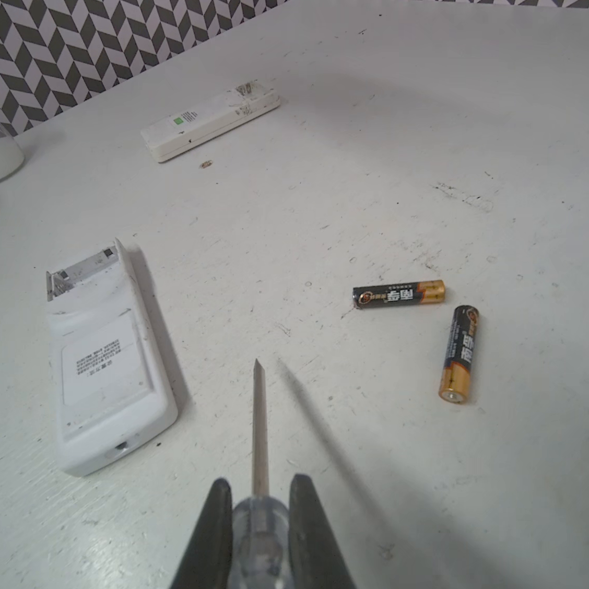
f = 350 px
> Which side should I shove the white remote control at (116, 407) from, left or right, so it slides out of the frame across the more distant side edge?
left
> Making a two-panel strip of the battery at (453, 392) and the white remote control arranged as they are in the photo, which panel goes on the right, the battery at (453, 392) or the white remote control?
the battery
